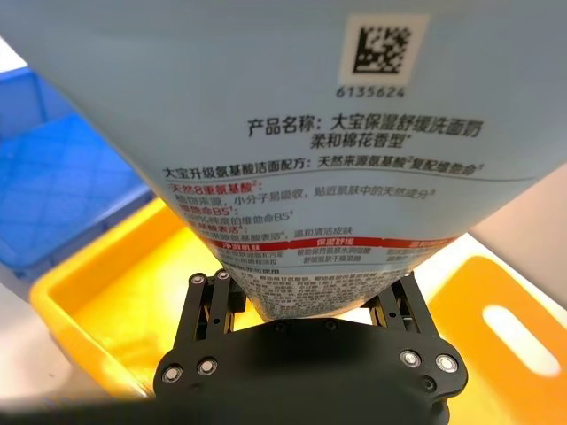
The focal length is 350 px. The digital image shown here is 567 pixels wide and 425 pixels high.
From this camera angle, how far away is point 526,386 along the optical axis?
0.363 m

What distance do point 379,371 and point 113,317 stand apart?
262 mm

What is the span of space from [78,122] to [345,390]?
15.93 inches

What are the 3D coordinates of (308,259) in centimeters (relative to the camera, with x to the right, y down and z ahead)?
(0.6, 1.2, 9.0)

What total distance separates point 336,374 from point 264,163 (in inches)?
2.75

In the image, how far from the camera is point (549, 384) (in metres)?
0.345

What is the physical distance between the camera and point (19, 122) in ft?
1.128

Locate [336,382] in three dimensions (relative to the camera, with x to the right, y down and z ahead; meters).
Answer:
(0.014, 0.048, 0.097)

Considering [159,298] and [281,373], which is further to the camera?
[159,298]

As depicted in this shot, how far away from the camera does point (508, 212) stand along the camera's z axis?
0.457 metres

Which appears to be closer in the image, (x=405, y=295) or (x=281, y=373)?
(x=281, y=373)

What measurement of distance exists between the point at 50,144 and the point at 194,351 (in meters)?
0.345

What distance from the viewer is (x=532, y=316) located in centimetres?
31.6

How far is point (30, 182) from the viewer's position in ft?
1.085

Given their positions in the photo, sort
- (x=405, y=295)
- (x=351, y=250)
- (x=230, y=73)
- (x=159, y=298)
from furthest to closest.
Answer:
1. (x=159, y=298)
2. (x=405, y=295)
3. (x=351, y=250)
4. (x=230, y=73)

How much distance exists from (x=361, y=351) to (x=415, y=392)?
1.9cm

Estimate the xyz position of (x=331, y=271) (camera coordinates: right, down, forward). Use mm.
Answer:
(13, 16, 96)

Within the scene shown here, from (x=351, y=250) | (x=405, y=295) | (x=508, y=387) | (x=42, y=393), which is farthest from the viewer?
(x=508, y=387)

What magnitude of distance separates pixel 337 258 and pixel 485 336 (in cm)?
37.8

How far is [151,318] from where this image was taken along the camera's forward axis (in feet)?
0.995

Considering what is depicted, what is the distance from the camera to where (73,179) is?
34.6 cm

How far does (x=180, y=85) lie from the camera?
51 mm

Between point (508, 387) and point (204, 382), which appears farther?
point (508, 387)
